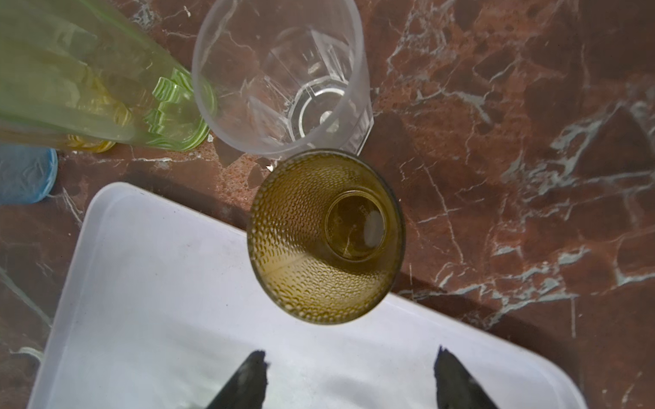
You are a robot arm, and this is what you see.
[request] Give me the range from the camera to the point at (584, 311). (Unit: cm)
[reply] 16.2 centimeters
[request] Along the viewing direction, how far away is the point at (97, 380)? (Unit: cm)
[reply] 26.6 centimeters
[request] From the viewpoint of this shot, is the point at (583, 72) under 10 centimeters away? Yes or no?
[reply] no
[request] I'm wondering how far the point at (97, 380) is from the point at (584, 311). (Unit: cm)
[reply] 37.4 centimeters
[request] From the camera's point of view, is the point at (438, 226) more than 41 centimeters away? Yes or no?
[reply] no
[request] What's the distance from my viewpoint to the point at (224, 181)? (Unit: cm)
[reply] 24.3 centimeters
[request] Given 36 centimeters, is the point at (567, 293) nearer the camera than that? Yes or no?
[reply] yes
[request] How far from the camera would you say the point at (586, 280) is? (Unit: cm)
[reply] 16.2 centimeters
